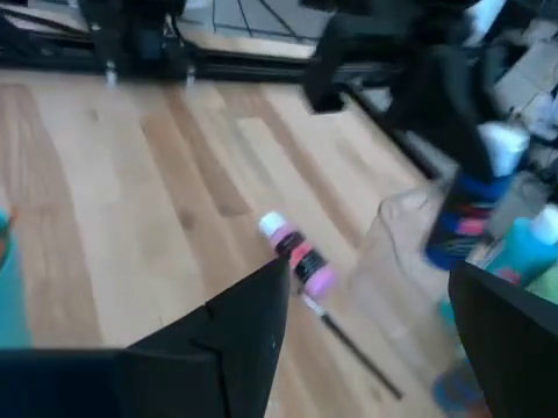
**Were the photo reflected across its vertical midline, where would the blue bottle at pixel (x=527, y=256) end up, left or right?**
Left

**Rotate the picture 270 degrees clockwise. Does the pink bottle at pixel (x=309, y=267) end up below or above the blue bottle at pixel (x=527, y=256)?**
Below

